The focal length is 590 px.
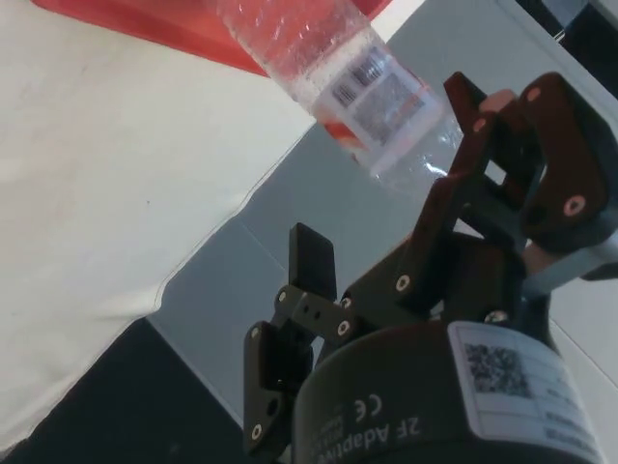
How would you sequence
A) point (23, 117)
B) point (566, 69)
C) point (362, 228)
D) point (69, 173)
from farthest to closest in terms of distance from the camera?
point (362, 228) > point (566, 69) > point (69, 173) > point (23, 117)

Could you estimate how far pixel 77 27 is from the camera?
12.21 inches

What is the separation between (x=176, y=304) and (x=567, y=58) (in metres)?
1.124

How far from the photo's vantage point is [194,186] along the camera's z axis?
25.24 inches

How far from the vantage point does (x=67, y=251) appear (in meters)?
0.532

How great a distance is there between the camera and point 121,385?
4.627ft

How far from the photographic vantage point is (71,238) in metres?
0.516

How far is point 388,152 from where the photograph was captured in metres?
0.309

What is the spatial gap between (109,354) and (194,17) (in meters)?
1.234

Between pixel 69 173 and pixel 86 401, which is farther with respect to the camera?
pixel 86 401

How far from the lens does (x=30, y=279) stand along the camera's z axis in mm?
522

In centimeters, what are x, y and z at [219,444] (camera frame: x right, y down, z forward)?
(-23.0, 50.9, 149.1)

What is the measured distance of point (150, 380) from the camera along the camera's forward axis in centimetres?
148.8

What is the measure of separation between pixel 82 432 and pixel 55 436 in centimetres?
6.0

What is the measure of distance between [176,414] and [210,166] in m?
1.003

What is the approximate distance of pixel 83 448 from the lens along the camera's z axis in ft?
4.049

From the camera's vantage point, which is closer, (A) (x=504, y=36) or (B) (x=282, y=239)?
(A) (x=504, y=36)

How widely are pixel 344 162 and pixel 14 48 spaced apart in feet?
3.754

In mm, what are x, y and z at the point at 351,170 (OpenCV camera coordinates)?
(98, -172, 1404)

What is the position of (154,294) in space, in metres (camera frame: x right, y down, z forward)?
(-0.232, 0.077, 0.874)

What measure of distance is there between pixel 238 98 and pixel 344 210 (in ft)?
2.961

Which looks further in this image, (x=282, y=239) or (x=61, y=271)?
(x=282, y=239)

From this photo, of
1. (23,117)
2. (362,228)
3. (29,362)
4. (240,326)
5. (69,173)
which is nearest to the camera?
(23,117)
